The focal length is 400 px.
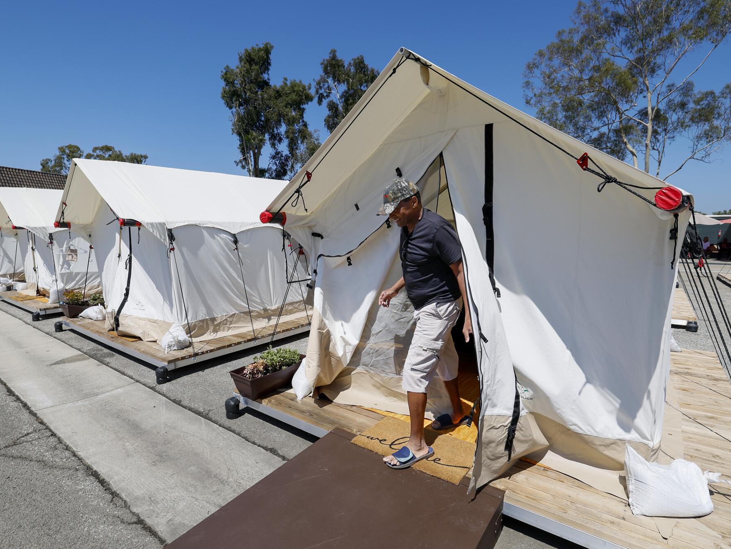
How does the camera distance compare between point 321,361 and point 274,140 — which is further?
point 274,140

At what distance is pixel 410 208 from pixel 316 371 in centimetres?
195

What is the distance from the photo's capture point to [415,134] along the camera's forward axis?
11.5 ft

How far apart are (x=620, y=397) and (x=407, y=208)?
1.87 m

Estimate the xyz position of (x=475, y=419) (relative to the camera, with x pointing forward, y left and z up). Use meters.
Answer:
(3.56, -0.96, -1.26)

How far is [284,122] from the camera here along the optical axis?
76.4ft

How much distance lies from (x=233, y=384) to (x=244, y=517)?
10.1 ft

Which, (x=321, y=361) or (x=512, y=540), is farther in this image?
(x=321, y=361)

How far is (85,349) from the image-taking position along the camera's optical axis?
22.2 feet

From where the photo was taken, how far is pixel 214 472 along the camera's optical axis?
3.30 metres

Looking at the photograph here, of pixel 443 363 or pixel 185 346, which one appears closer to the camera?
pixel 443 363

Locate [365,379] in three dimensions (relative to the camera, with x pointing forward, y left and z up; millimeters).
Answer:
(4047, 2, -1049)

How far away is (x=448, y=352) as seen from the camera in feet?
11.2

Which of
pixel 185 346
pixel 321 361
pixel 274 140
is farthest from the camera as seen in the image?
pixel 274 140

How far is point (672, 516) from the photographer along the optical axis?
2.30 meters

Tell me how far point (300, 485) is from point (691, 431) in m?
2.96

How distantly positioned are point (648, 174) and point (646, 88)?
2590 cm

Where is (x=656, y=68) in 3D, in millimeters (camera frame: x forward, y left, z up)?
(21716, -15152, 10732)

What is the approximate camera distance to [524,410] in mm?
2801

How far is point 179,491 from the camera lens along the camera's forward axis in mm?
3046

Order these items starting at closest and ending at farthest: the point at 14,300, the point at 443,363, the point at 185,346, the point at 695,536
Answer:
1. the point at 695,536
2. the point at 443,363
3. the point at 185,346
4. the point at 14,300

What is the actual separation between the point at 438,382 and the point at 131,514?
2.57 meters

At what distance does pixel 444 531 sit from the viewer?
2.26 metres
